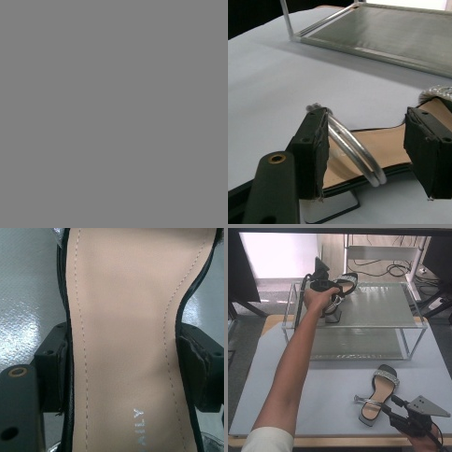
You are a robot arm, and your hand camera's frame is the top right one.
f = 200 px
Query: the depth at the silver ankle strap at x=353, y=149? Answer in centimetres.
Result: Maybe 13.6 centimetres.
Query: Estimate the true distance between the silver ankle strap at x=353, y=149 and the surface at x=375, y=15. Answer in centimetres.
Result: It's about 46.0 centimetres.
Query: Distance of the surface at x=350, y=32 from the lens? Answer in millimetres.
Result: Looks like 447 millimetres.
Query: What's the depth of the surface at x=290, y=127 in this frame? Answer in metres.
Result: Close to 0.264 metres.
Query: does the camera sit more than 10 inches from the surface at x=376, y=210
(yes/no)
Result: no
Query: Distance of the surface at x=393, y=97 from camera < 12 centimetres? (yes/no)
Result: no
